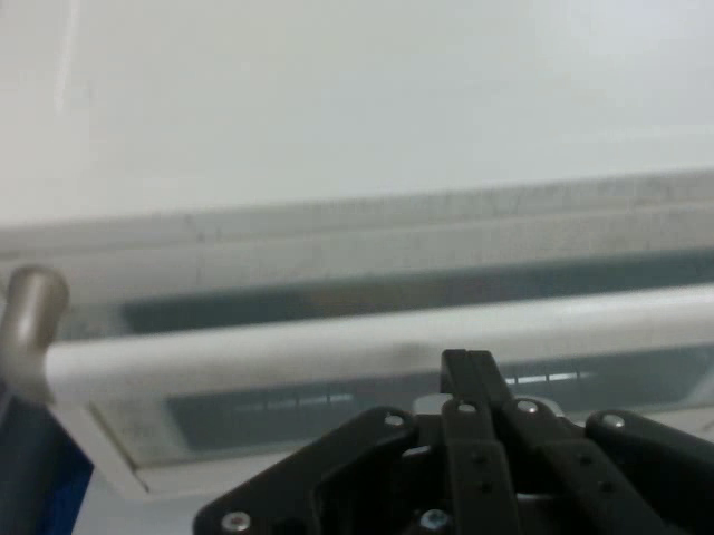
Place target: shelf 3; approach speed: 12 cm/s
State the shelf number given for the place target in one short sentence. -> The place target is shelf 3.
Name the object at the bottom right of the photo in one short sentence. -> It is a black robot gripper with metal screws.
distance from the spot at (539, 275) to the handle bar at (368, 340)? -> 9.5 cm
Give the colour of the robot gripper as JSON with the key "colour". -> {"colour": "black"}
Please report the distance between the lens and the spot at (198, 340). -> 23.6 cm
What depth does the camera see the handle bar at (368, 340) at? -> 23.7 cm
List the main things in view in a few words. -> White surface, oven-like door with window, handle bar, gripper
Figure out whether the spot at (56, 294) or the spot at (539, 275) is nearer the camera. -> the spot at (56, 294)
